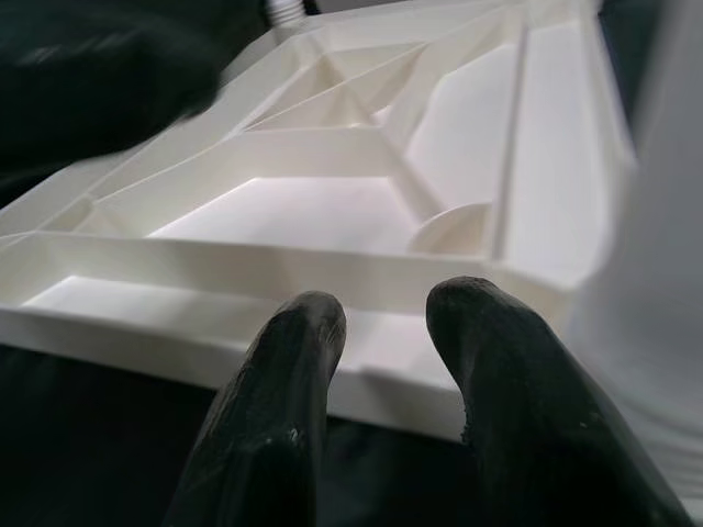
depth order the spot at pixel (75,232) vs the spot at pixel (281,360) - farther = the spot at pixel (75,232)
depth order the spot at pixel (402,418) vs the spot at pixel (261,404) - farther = the spot at pixel (402,418)
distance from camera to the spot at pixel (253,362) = 7.0 cm
